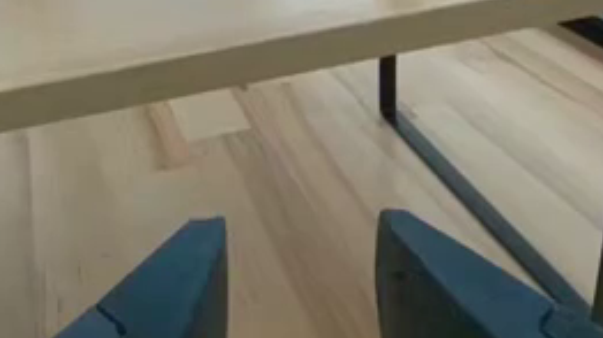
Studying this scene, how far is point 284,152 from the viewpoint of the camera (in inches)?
17.01

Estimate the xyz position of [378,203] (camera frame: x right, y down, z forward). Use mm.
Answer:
(38, 17, 387)

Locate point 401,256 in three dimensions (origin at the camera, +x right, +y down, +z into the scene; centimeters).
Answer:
(1.2, 1.1, 9.5)

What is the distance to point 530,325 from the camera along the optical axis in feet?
0.241

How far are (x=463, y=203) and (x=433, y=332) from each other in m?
0.304

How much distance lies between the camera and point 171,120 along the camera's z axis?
1.557 feet

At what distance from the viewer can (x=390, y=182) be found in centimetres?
40.2

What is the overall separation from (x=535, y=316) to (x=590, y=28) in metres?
0.511

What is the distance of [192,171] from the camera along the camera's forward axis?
42.3 centimetres

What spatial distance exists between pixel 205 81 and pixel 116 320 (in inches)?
5.22

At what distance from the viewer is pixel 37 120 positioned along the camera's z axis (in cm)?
18.7

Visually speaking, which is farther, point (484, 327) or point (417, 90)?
point (417, 90)

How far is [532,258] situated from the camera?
34.5 cm

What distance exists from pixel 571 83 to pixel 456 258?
1.403ft

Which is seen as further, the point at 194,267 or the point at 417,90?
the point at 417,90

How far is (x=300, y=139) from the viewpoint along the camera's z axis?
0.446 metres

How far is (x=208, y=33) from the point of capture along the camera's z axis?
0.678ft

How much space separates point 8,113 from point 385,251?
123mm

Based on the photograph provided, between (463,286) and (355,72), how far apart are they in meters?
0.442

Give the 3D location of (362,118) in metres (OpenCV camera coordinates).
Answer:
(0.036, -0.032, 0.460)
